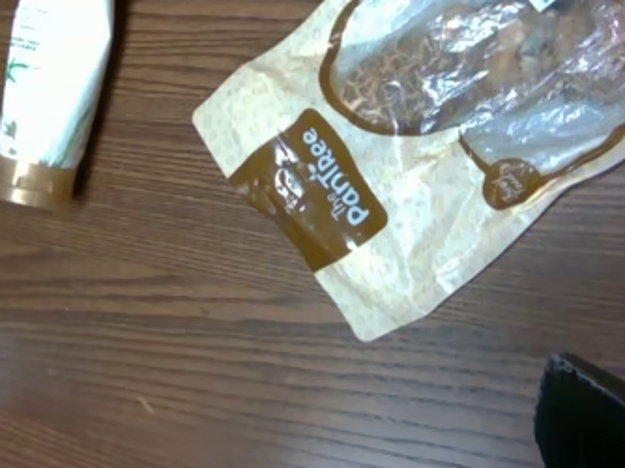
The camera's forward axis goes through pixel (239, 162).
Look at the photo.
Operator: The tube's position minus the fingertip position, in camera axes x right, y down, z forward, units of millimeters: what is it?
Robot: (-106, -105, 267)
